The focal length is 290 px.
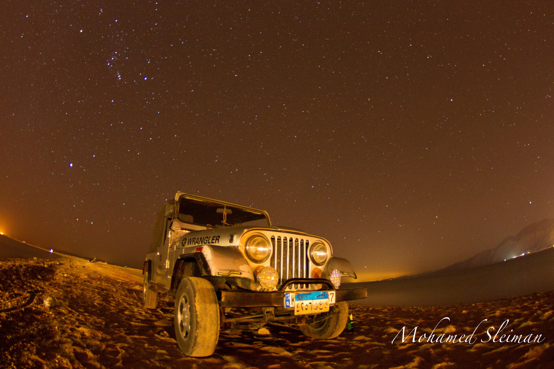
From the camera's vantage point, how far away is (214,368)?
2.78m

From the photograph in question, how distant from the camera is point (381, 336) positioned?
165 inches

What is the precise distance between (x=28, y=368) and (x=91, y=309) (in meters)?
2.86

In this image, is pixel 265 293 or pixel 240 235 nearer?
pixel 265 293

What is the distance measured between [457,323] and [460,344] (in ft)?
4.67

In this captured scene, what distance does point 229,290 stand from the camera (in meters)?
2.86

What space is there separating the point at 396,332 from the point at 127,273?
15.3m

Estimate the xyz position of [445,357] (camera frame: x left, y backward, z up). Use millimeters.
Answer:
(-1735, -2961, -1787)

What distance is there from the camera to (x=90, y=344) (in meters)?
3.07

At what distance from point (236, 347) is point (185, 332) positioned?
75cm

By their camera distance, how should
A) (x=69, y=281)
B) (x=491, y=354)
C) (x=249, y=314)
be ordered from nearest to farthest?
(x=491, y=354) → (x=249, y=314) → (x=69, y=281)

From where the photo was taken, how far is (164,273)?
16.6 ft

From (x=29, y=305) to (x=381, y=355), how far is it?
15.8 feet

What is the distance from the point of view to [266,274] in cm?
303

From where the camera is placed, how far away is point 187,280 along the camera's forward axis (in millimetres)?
3164

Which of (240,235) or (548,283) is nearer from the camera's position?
(240,235)

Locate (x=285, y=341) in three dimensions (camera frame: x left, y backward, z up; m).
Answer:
(-0.12, -4.01, -2.20)

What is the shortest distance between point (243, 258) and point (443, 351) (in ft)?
8.01

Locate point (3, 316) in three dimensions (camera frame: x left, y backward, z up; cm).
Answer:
(323, -339, -156)

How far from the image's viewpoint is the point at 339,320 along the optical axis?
4113 millimetres

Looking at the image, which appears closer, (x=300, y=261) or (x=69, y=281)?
(x=300, y=261)

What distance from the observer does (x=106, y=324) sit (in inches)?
158

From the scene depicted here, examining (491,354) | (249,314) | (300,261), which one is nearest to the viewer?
(491,354)
